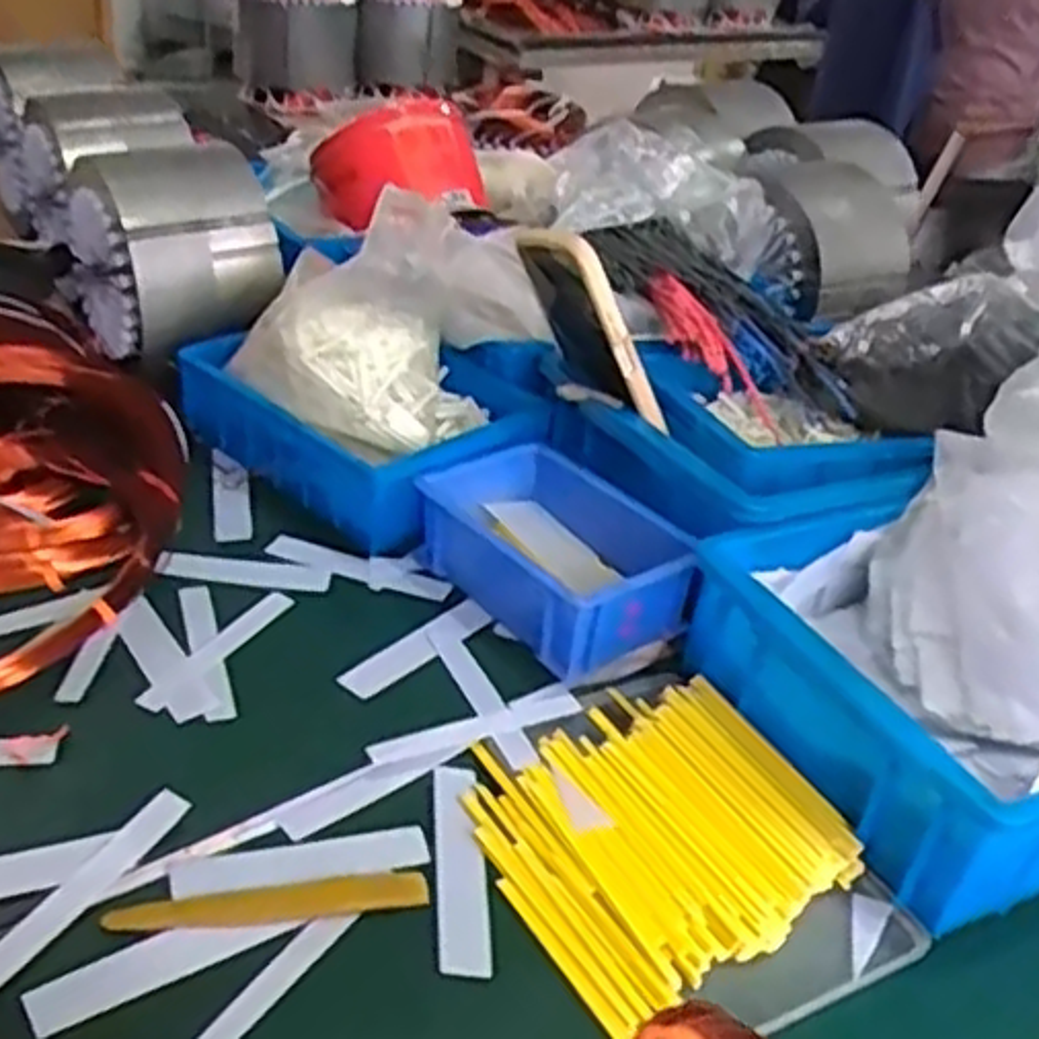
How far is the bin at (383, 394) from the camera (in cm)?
73.4
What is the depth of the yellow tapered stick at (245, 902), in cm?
47.9
